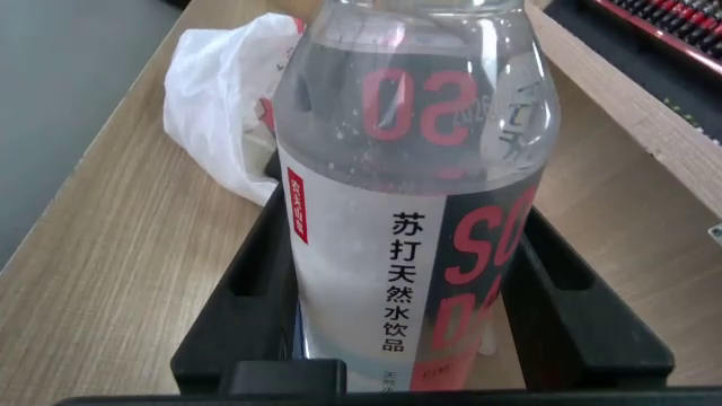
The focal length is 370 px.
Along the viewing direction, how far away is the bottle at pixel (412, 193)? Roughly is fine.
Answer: around 0.06 m
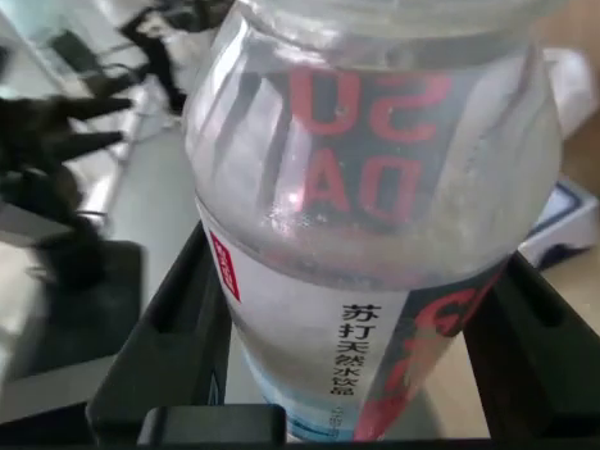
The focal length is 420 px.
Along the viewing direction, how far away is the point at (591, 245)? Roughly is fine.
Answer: around 0.46 m
